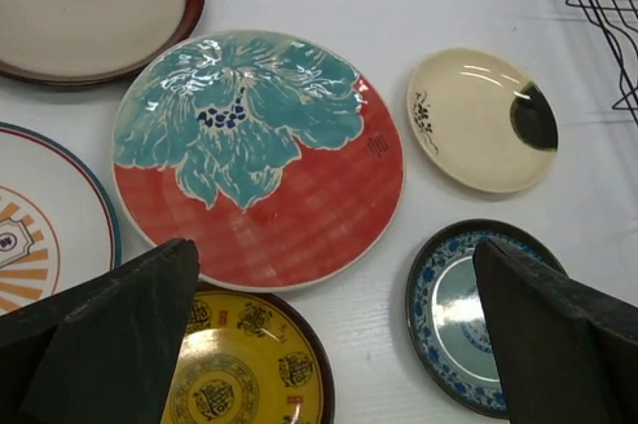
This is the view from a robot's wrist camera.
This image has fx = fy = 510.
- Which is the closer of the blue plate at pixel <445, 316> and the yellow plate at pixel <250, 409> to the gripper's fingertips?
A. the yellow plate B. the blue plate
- A
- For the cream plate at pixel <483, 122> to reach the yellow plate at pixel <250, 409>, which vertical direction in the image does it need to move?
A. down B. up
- A
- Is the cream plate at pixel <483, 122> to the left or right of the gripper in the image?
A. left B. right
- B
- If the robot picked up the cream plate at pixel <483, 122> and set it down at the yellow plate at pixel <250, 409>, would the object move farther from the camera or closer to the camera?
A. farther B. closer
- B
